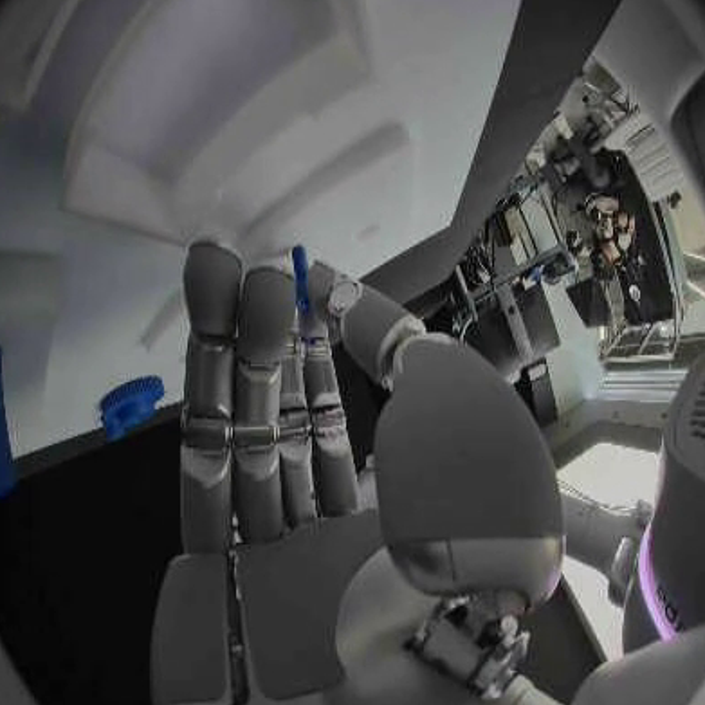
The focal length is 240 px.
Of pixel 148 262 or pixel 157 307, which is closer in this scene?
pixel 148 262

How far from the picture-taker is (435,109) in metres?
0.084

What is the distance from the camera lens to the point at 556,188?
1.382 meters

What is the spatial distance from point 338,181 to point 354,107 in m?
0.033

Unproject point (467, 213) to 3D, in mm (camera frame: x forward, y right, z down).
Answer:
(238, 127, -126)

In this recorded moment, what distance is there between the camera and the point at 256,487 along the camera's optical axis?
79mm

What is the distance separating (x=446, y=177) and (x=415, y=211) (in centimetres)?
3.4

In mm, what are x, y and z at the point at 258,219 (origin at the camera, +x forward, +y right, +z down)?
(99, -42, -48)

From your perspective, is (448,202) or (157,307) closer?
(157,307)

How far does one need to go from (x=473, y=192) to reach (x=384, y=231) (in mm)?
99

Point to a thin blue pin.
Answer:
(302,276)

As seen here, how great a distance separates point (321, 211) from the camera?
11.8cm

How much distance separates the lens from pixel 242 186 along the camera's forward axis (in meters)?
0.079

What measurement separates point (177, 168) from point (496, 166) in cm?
21.9

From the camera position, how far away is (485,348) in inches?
46.56

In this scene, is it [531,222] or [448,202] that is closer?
[448,202]

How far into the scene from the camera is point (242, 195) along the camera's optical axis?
0.082 m

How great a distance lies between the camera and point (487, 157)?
0.145 metres
